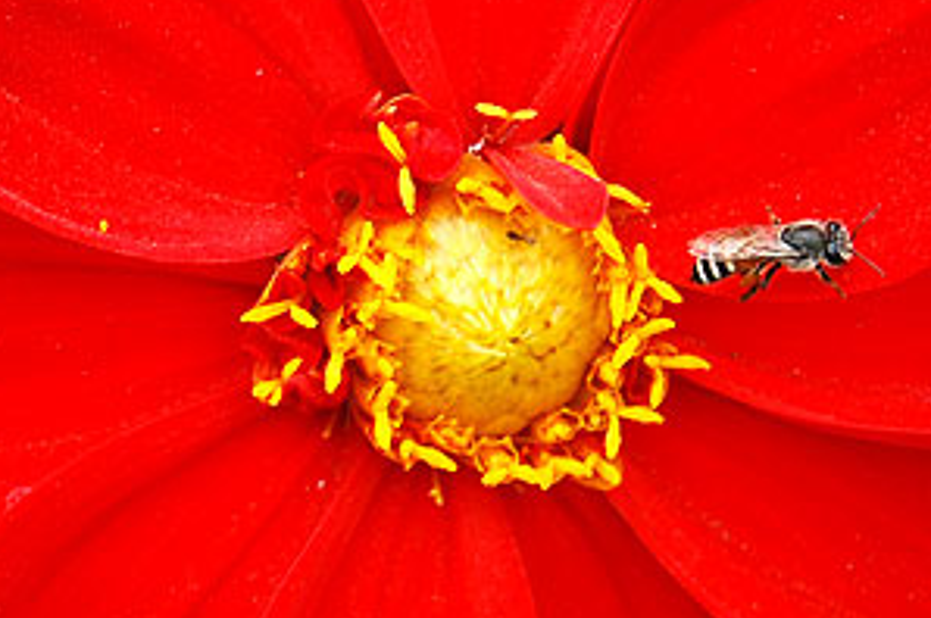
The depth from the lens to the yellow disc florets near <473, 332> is 19 cm.
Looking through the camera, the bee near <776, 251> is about 19 cm away.
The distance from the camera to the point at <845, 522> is 20 cm.
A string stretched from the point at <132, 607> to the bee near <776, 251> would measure 4 cm.
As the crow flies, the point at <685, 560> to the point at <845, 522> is 1 cm.
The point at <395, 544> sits 19 cm from the camera.
